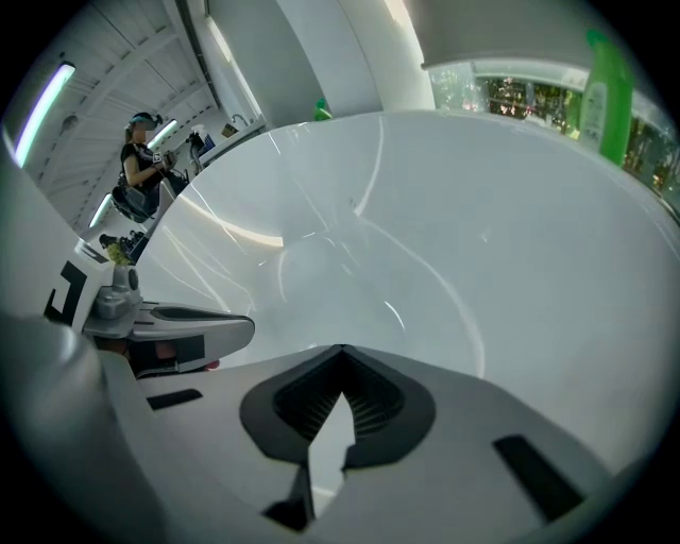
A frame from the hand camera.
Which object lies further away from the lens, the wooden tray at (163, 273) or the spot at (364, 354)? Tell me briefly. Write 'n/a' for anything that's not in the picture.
n/a
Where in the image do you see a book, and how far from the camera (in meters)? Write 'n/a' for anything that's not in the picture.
n/a
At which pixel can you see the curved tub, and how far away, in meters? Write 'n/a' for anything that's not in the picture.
(446, 244), 0.206 m
